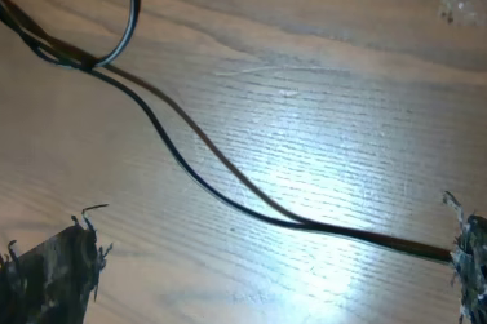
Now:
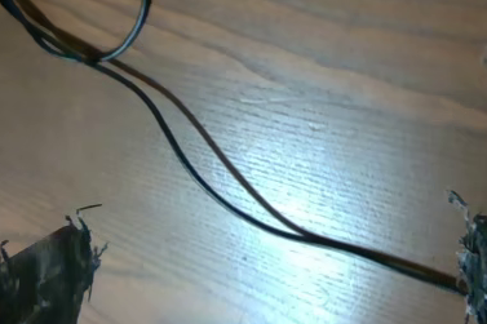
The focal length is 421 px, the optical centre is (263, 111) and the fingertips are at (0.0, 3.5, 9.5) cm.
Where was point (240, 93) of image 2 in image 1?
[214, 67]
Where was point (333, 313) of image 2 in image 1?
[321, 277]
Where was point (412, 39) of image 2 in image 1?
out of view
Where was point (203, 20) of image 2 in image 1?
out of view
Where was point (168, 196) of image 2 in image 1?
[155, 174]
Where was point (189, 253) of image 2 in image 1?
[179, 228]
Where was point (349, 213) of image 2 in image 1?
[327, 177]
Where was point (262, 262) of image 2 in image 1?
[249, 232]
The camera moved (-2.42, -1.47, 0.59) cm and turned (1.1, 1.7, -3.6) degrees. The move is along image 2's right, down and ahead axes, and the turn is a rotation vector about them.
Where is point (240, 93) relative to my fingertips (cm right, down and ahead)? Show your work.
Match in image 1: (214, 67)
Lens distortion: small
With the camera's turn undone = (214, 67) rotated by (-1.1, -1.7, 3.6) degrees = (204, 72)
Disparity in x = 204 - 240 = -36 px
Pixels from centre = 204 - 263 = -59 px
Depth = (focal length * move right - pixels from centre * move ahead) / disparity = (421 * (-2.42) - (-59) * 0.59) / (-36) = (-1018.82 - (-34.81)) / (-36) = -984.01 / (-36) = 27.3 cm
Right of the camera = (x - centre x) * depth / focal length = (240 - 263) * 27.3 / 421 = -1.5 cm
Down from the camera = (y - centre y) * depth / focal length = (93 - 111) * 27.3 / 421 = -1.2 cm
Offset = (right, down, depth) - fingertips = (-1.5, -1.2, 27.3) - (0.0, 3.5, 9.5) = (-1.5, -4.7, 17.8) cm
Between the fingers? no
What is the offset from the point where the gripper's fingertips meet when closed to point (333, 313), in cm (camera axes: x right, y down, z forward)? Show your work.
Match in image 1: (321, 277)
Lens distortion: small
With the camera's turn undone = (321, 277) rotated by (-1.1, -1.7, 3.6) degrees = (298, 289)
Disparity in x = 298 - 333 = -35 px
Pixels from centre = 298 - 263 = 35 px
Depth = (focal length * move right - pixels from centre * move ahead) / disparity = (421 * (-2.42) - 35 * 0.59) / (-35) = (-1018.82 - 20.65) / (-35) = -1039.47 / (-35) = 29.7 cm
Right of the camera = (x - centre x) * depth / focal length = (333 - 263) * 29.7 / 421 = 4.9 cm
Down from the camera = (y - centre y) * depth / focal length = (313 - 111) * 29.7 / 421 = 14.3 cm
Offset = (right, down, depth) - fingertips = (4.9, 14.3, 29.7) - (0.0, 3.5, 9.5) = (4.9, 10.8, 20.2) cm
Between the fingers? no
